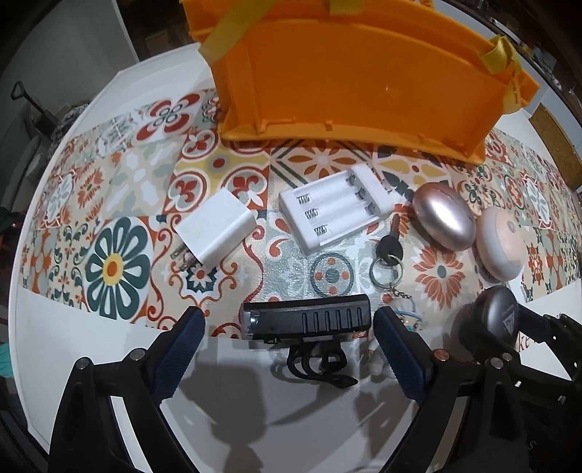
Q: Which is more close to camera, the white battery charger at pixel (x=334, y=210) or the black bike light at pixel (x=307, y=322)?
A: The black bike light is closer to the camera.
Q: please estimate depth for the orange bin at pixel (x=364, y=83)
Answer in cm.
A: 12.8 cm from the camera.
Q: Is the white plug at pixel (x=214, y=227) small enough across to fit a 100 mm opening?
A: Yes.
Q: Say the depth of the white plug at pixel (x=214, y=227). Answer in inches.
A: 5.4 in or so.
